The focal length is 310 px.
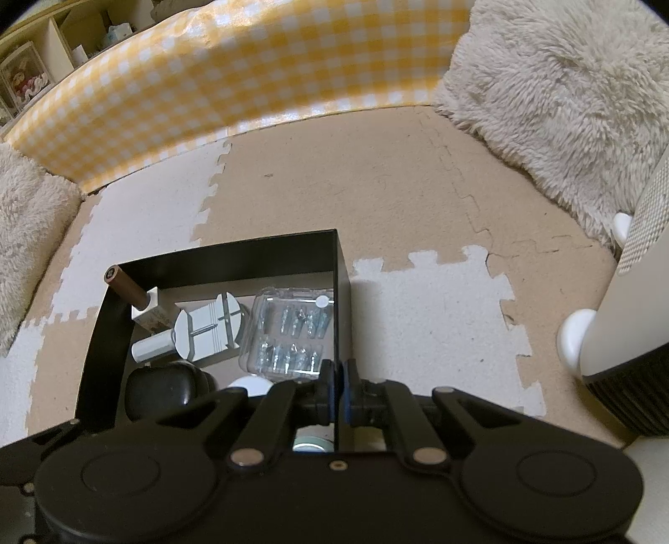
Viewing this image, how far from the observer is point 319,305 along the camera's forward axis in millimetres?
224

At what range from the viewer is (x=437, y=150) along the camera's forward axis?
329 millimetres

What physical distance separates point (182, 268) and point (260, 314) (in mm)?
74

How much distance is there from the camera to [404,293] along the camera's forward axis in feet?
0.790

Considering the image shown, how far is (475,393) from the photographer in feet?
0.631

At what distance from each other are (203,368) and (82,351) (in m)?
0.194

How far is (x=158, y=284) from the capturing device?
0.242 metres

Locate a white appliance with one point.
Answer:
(618, 327)

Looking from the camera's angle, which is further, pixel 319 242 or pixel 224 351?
pixel 224 351

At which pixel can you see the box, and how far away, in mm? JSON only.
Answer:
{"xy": [292, 247], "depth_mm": 208}

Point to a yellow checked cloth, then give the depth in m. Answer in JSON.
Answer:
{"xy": [250, 70], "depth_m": 0.327}

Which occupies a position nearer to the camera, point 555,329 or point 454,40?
point 555,329

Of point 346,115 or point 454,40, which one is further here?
point 346,115

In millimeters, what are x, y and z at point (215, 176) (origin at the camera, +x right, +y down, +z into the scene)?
(-168, -153, 373)

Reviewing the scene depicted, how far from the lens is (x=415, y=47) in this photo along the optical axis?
0.311 m

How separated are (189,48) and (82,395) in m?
0.399

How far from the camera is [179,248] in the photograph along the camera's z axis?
1.027 feet

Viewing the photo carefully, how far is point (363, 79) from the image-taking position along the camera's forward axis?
365mm

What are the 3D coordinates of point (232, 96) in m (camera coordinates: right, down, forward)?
(-0.155, -0.278, 0.364)

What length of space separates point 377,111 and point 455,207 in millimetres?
219
